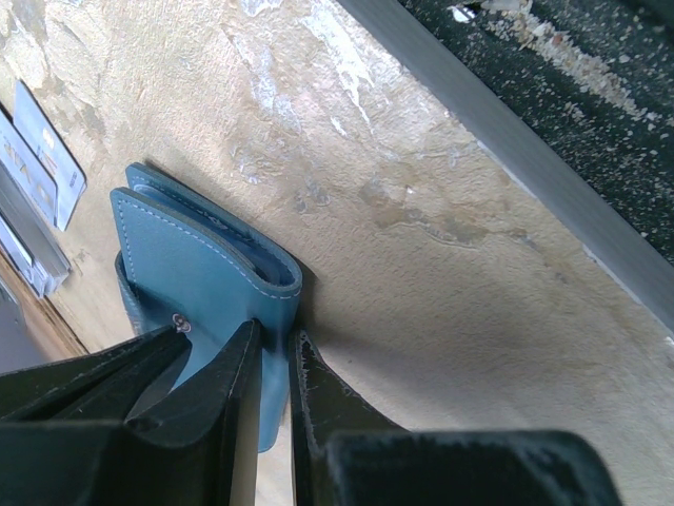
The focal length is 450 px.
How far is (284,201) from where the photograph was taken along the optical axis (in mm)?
123

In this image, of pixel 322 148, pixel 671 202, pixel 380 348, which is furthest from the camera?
pixel 380 348

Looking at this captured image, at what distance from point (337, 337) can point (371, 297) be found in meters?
0.024

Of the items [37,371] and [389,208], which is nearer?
[389,208]

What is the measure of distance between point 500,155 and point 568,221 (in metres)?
0.016

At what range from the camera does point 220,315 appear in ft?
0.488

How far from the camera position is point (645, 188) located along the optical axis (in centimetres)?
8.7

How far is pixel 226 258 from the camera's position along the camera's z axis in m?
0.130

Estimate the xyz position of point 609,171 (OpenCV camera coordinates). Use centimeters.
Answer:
(5.1, -1.5, 8.9)

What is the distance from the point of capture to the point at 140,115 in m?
0.146

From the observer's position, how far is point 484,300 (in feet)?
0.325

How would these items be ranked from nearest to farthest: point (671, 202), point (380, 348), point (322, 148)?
point (671, 202) < point (322, 148) < point (380, 348)

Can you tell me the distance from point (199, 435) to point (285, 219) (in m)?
0.075

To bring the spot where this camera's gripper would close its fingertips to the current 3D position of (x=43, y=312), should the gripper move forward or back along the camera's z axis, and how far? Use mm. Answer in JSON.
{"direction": "forward", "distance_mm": 255}

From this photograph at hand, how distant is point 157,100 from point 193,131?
1.7 centimetres

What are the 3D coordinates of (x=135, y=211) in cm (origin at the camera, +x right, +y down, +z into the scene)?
(-6.6, -1.4, 14.4)

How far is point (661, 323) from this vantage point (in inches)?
3.13

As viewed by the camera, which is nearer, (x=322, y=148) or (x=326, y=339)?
(x=322, y=148)

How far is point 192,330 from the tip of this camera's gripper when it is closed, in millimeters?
40

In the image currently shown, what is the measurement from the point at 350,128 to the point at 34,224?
281mm

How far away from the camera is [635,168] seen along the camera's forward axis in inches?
3.38

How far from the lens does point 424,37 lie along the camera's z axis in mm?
91

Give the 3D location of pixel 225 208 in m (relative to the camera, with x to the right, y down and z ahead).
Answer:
(-0.036, -0.014, 0.142)

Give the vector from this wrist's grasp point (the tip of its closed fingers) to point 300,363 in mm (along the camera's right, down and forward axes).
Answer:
(11, 0, -43)

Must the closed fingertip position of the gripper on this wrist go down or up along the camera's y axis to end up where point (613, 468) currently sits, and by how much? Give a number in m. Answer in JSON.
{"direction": "down", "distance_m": 0.020}

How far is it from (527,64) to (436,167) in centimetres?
2.5

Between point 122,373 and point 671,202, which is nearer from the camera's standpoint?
point 671,202
